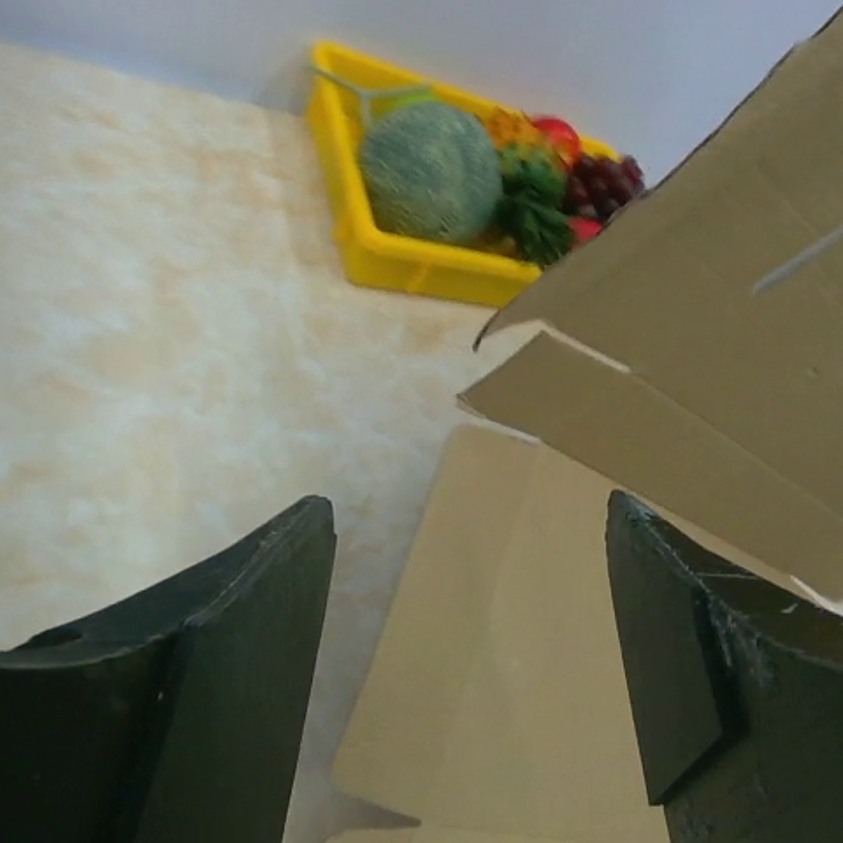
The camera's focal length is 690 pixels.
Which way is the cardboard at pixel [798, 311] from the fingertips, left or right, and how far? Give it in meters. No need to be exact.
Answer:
0.14 m to the right
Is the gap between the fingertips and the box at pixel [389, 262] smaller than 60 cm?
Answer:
Yes
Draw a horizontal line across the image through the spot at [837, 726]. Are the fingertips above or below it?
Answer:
Above
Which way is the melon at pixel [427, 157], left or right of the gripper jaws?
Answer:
Left
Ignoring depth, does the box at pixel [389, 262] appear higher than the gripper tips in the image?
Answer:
Yes
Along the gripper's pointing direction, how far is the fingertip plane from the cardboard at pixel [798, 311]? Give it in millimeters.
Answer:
143 mm
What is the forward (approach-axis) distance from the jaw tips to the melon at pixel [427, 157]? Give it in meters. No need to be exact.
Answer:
0.39 m
